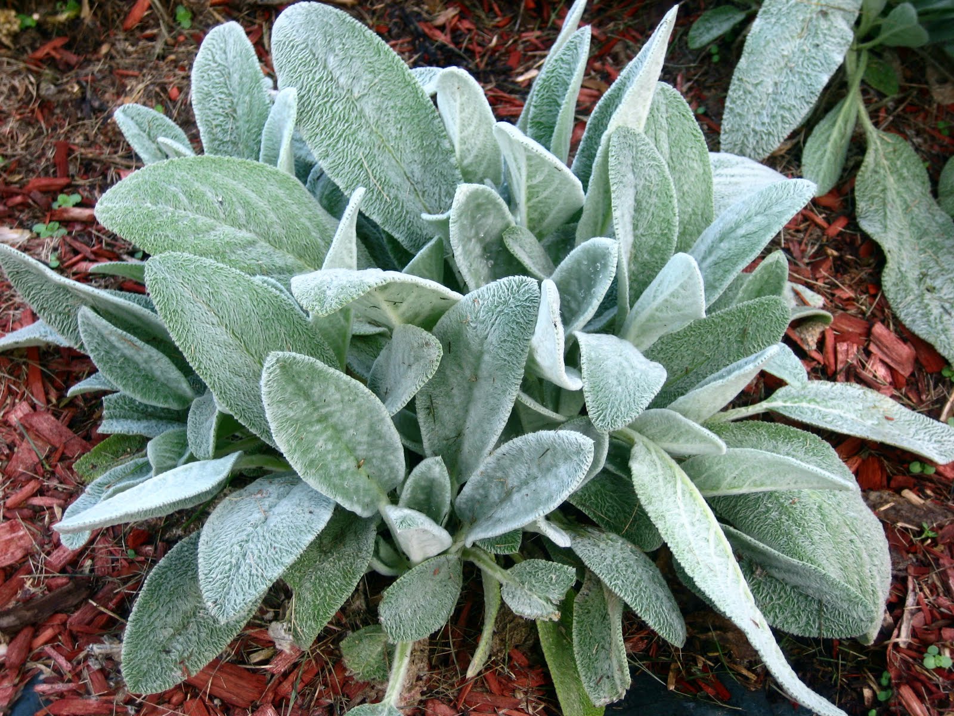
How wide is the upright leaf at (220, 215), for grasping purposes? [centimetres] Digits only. 6
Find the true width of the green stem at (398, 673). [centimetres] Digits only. 1
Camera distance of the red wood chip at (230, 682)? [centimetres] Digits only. 70
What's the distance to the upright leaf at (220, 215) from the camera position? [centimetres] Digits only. 68
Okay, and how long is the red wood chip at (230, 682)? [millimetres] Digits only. 45
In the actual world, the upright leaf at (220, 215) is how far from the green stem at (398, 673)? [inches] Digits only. 11
